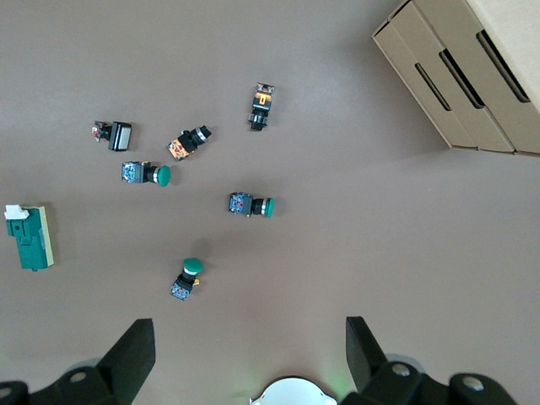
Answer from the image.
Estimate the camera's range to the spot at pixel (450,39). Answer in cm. Maybe 36.8 centimeters.
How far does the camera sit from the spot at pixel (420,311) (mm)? Somewhere near 654 millimeters.
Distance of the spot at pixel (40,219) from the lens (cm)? It's roughly 61.3 centimeters from the lens.
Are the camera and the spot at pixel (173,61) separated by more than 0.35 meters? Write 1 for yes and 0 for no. 1
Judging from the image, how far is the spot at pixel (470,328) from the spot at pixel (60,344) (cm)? That's roughly 86.3 centimeters.
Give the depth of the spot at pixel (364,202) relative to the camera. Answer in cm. Approximately 60.8 centimeters.
